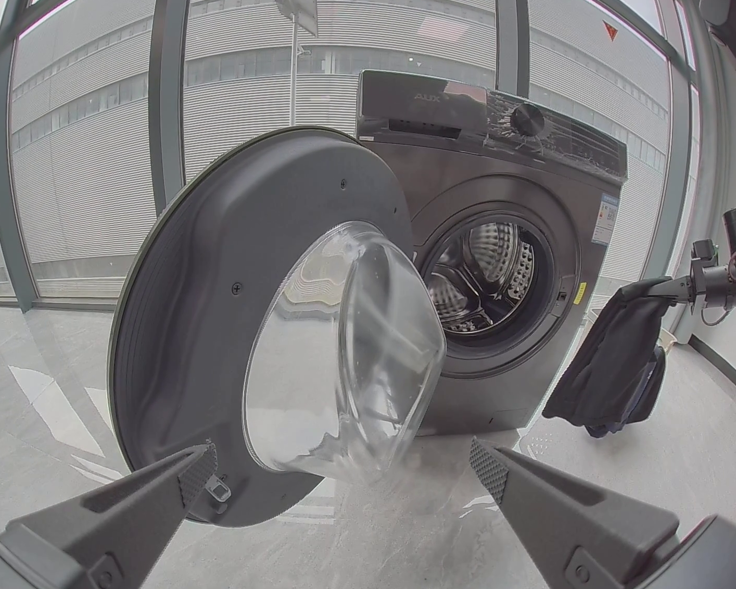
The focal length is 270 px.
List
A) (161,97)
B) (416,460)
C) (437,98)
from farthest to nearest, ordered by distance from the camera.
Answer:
(161,97) → (416,460) → (437,98)

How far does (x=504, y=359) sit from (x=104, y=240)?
6.068 feet

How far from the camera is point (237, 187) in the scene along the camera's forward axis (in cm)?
13.8

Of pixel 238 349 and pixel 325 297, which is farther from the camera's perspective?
pixel 325 297

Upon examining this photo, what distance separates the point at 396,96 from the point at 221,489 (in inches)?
21.03

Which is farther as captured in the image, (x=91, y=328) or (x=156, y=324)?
(x=91, y=328)

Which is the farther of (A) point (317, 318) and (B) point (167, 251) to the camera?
(A) point (317, 318)

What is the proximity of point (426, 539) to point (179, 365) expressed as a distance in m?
0.64

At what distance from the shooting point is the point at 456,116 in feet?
1.29

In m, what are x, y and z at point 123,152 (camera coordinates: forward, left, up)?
(0.888, 1.125, 0.700)

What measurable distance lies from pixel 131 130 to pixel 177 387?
1.46 metres

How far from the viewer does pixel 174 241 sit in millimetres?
124

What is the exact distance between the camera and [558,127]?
0.41m

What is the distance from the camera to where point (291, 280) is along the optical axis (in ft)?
0.63

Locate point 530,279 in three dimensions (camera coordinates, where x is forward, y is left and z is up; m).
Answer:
(0.610, -0.393, 0.040)

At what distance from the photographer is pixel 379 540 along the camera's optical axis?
44.7cm

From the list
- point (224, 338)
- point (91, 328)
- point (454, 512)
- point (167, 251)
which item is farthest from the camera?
point (91, 328)

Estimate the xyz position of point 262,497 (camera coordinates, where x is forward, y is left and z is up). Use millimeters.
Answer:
(217, 102, -206)

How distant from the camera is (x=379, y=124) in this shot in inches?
15.73

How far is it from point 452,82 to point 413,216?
0.795 feet

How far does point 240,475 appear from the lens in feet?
0.60

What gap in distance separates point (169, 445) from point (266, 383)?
80mm

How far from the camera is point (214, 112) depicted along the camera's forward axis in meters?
0.94
